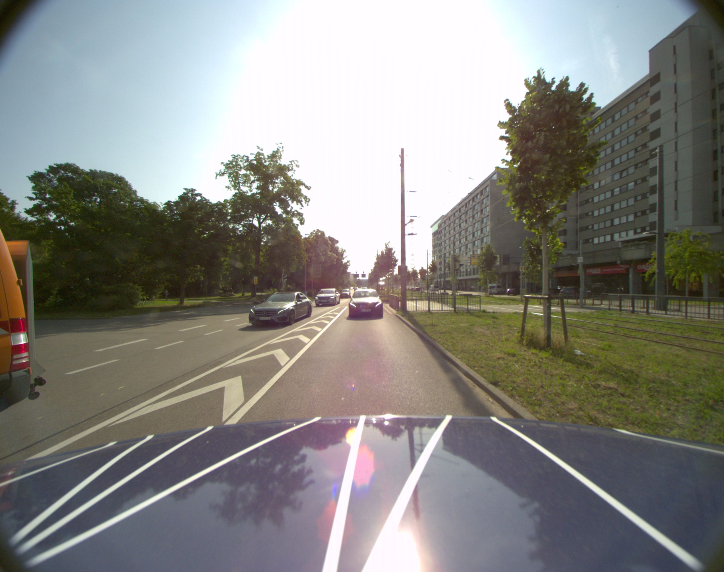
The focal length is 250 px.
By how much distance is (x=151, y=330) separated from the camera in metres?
11.1

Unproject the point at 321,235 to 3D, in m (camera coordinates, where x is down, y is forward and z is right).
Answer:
(-9.40, 44.85, -7.38)

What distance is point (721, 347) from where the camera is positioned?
6582mm

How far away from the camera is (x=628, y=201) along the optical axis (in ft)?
156

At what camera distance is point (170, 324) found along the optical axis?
1299 centimetres

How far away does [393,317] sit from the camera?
1324 cm

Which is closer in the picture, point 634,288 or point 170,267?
point 170,267

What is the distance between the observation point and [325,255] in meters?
47.0

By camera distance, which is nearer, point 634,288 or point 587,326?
point 587,326

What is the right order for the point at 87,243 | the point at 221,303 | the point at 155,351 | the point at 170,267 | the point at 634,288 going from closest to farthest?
1. the point at 155,351
2. the point at 87,243
3. the point at 170,267
4. the point at 221,303
5. the point at 634,288

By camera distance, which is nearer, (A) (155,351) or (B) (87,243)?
(A) (155,351)

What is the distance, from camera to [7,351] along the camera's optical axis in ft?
8.97

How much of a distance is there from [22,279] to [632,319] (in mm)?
18967

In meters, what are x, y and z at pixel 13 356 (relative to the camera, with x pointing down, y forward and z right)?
(0.74, 2.79, -3.83)

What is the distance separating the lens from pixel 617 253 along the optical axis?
3372 cm

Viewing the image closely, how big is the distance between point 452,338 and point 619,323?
8.59 meters

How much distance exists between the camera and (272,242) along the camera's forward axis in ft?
92.8

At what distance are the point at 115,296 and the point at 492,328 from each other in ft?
90.6

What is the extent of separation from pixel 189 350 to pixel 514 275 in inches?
3069

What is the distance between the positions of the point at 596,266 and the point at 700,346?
41553 millimetres

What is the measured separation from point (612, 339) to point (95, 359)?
1446 cm

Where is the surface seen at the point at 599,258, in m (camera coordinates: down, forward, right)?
(-4.30, 36.32, 33.76)

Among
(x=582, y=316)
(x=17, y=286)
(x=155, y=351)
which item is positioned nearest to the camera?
(x=17, y=286)
